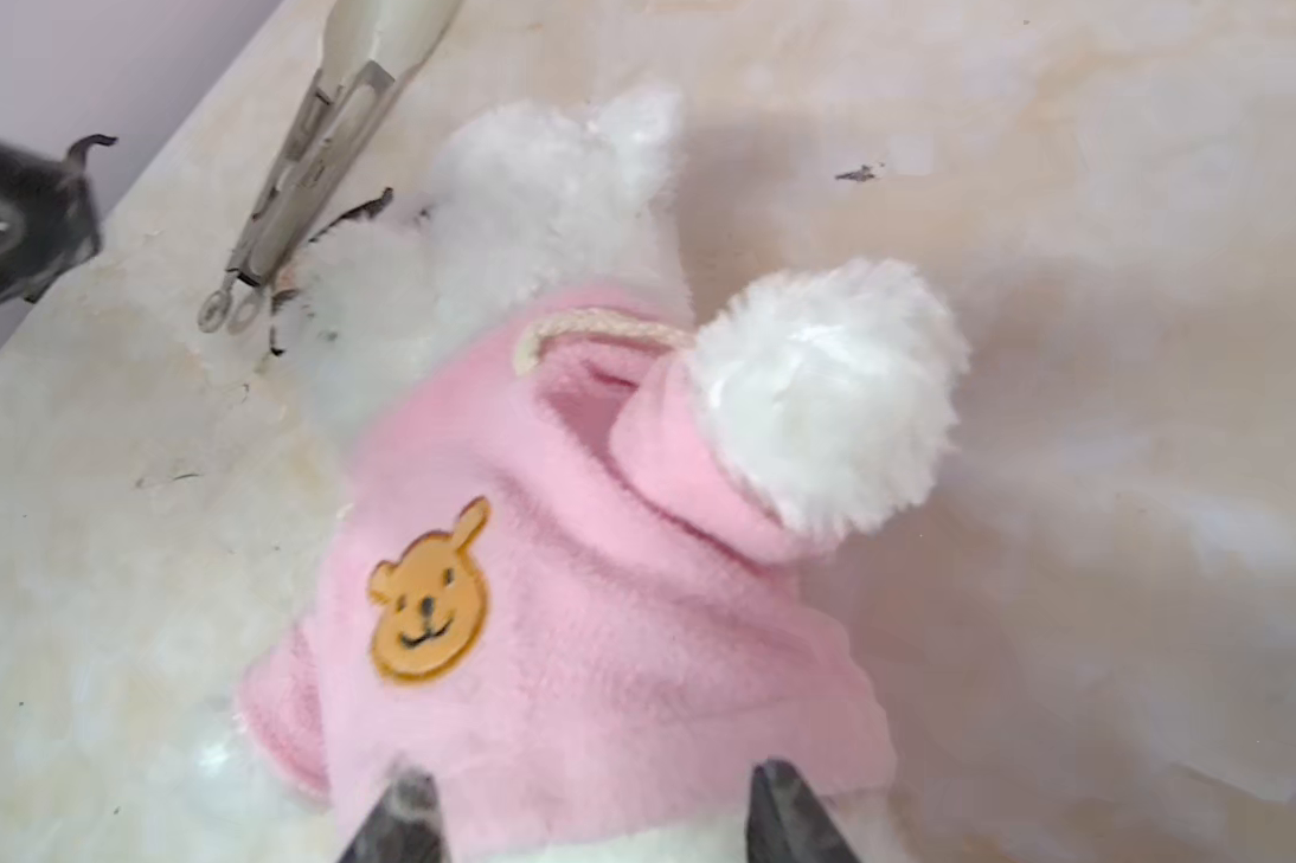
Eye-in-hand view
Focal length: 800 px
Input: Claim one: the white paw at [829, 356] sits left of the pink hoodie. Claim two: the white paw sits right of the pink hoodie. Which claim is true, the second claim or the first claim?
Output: the second claim
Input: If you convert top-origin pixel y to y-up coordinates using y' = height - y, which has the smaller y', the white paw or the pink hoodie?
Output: the pink hoodie
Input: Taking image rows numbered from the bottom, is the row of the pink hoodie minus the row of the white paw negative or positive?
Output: negative
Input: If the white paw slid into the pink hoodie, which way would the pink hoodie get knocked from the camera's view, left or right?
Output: left
